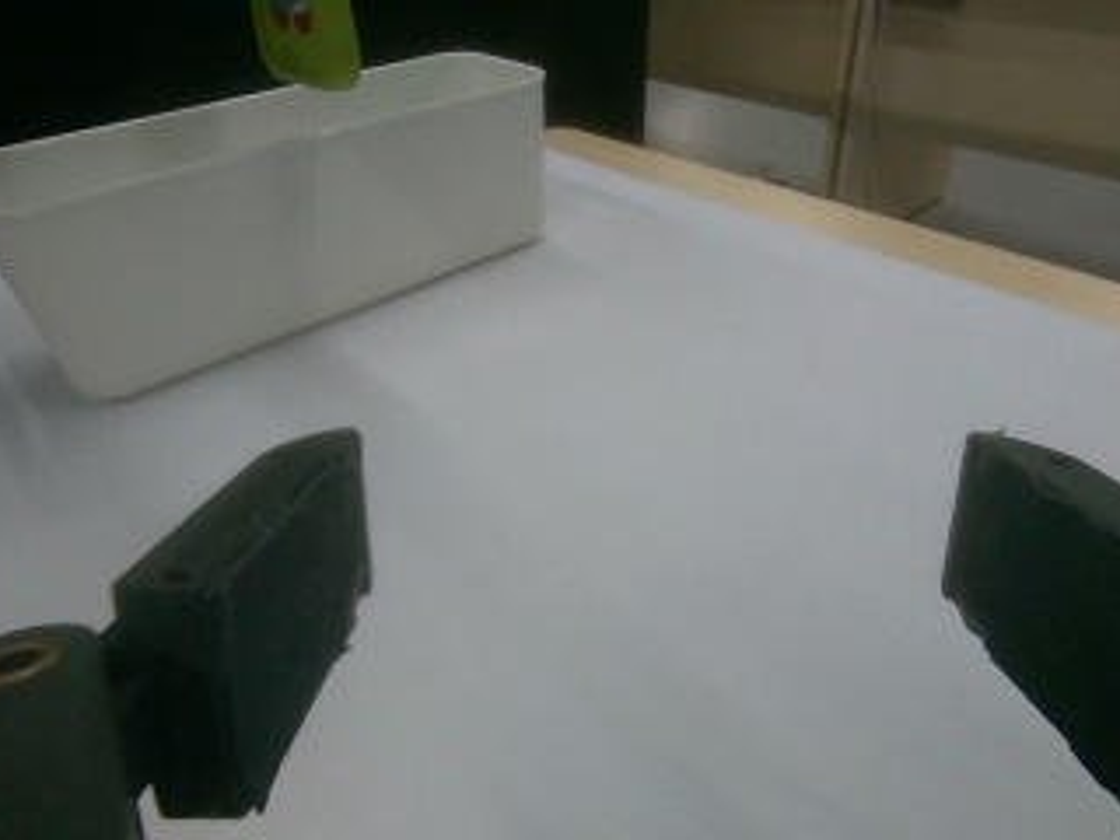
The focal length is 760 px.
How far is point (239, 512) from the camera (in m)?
0.071
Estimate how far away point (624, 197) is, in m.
0.516
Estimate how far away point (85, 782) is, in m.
0.046
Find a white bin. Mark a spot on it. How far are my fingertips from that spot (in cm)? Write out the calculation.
Where the fingertips would meet: pixel (646, 464), depth ≈ 11.2 cm
White bin: pixel (187, 232), depth ≈ 32.6 cm
Ahead = object depth − fingertip depth = 32.6 − 11.2 = 21.4 cm
Right of the fingertips ≈ -18.1 cm
Down from the fingertips ≈ -8.7 cm
Distance = √(ahead² + right² + down²) = √(21.4² + (-18.1)² + (-8.7)²) = 29.3 cm
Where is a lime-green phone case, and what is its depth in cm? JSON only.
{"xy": [316, 36], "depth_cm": 29.5}
